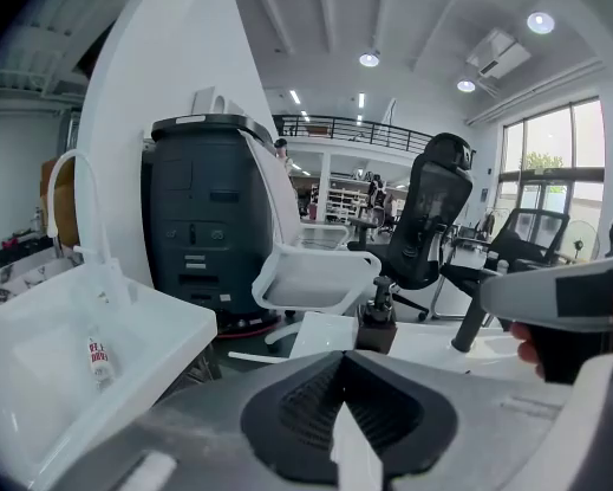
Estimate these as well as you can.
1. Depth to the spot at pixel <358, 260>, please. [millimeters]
Around 532 millimeters
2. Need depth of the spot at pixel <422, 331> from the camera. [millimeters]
Around 308 millimeters
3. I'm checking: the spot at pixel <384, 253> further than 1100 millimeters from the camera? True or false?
False
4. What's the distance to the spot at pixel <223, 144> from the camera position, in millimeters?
Around 651 millimeters
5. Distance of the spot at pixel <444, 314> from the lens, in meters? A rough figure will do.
Around 1.03 meters
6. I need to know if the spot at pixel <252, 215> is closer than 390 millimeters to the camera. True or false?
False
